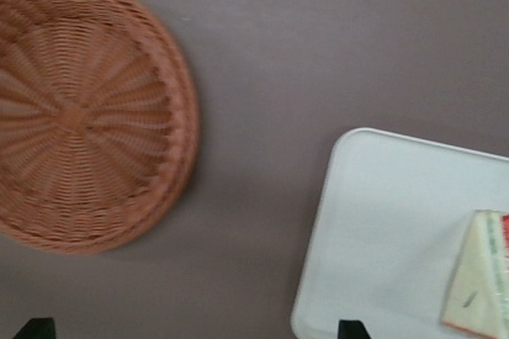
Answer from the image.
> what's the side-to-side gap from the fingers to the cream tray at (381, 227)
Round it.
right by 18 centimetres
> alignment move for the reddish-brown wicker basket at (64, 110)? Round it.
left by 18 centimetres, up by 6 centimetres
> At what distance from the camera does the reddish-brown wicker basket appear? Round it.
54 centimetres
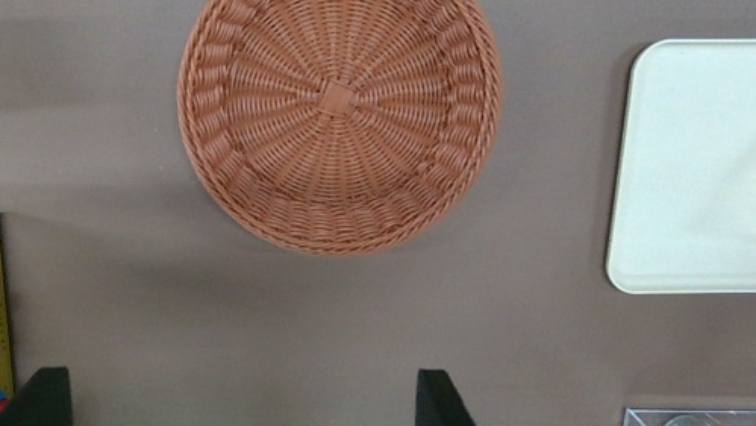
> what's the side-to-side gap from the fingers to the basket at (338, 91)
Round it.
right by 6 centimetres
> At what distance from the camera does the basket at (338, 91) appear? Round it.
57 centimetres
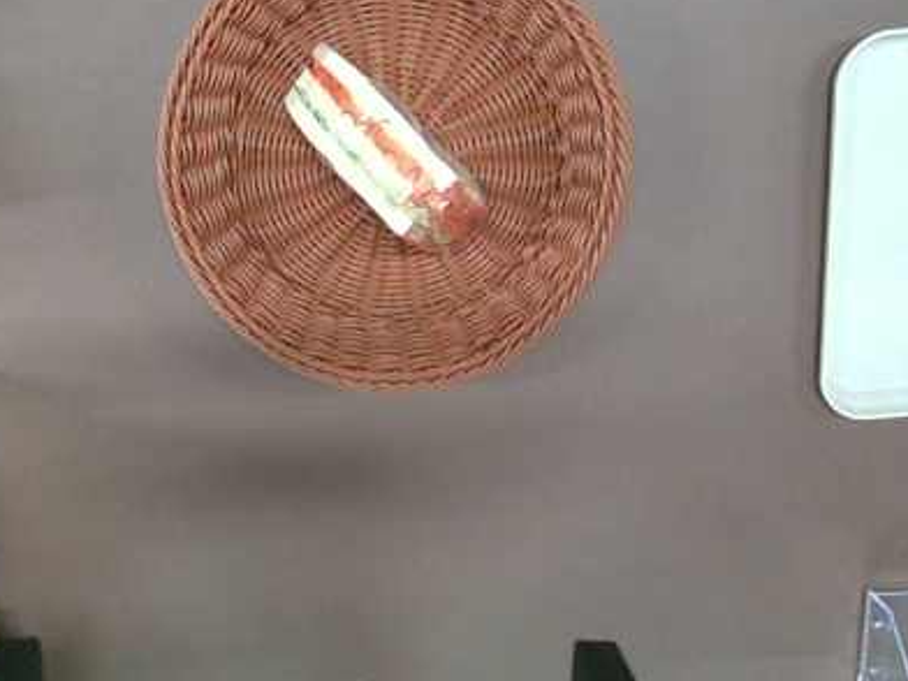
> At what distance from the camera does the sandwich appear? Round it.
51 centimetres
